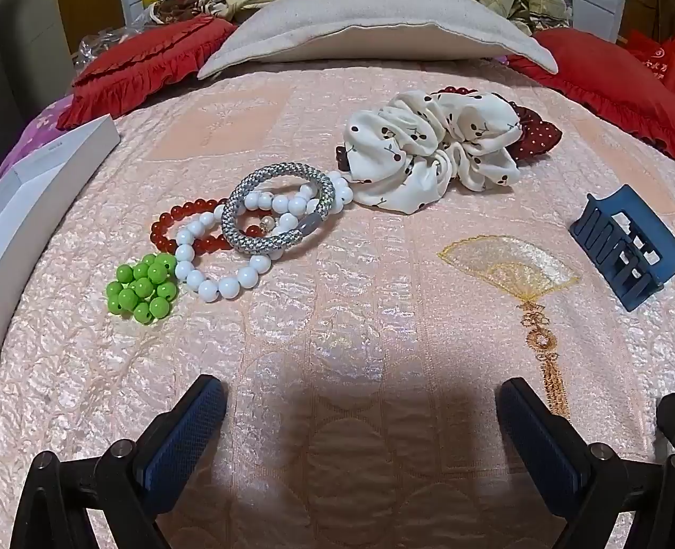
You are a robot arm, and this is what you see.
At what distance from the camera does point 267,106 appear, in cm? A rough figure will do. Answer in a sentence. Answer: In this image, the depth of point 267,106 is roughly 27 cm.
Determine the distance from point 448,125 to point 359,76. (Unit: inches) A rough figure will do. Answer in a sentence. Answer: The distance of point 448,125 from point 359,76 is about 8 in.
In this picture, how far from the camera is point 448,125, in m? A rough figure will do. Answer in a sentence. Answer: The depth of point 448,125 is 0.15 m.
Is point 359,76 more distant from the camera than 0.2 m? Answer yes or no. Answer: yes
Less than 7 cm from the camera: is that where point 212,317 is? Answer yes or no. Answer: no
